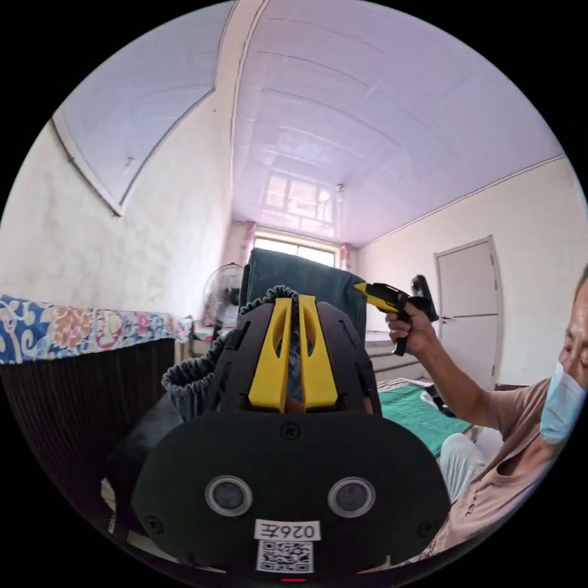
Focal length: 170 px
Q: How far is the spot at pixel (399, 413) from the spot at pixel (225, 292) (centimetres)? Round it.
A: Around 149 centimetres, point to point.
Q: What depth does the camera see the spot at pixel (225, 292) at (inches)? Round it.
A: 50 inches or so.
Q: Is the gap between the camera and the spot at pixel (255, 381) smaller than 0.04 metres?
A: No.
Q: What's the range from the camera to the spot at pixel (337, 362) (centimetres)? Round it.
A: I'd say 8 centimetres.
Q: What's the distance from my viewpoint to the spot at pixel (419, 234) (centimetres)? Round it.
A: The camera is 278 centimetres from the spot at pixel (419, 234).
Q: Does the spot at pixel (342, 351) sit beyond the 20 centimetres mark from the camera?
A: No.
